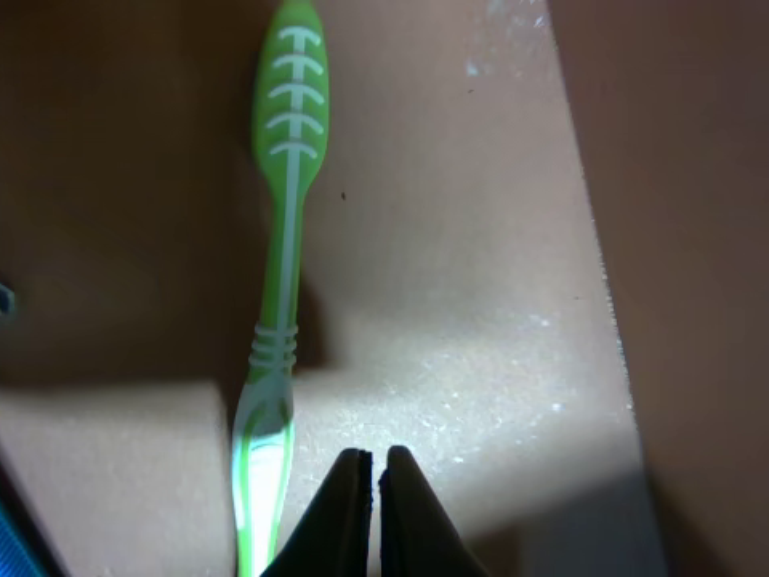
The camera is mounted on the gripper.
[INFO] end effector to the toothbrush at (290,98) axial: 22 mm.
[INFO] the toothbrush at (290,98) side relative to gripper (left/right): Left.
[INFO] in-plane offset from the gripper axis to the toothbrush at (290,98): 12 mm left and 63 mm up.
